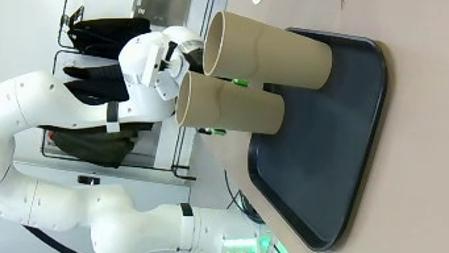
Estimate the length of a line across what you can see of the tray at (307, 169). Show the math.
Real span ≈ 26.2 cm
Opposite edges: (290, 224), (341, 36)
Span in pixels = √((341 - 290)² + (224 - 36)²) = 195 px
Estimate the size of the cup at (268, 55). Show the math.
Real span ≈ 17.0 cm
Opposite edges: (207, 40), (329, 71)
Span in pixels = √((329 - 207)² + (71 - 40)²) = 126 px
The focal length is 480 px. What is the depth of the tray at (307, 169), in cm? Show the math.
Depth = focal length × real span / span in pixels = 480 × 26.2 / 195 = 64.5 cm
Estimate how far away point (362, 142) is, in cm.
52.9
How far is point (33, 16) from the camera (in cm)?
387.3
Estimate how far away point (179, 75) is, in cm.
83.6
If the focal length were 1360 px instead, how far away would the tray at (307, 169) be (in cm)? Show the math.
Depth = focal length × real span / span in pixels = 1360 × 26.2 / 195 = 182.7 cm
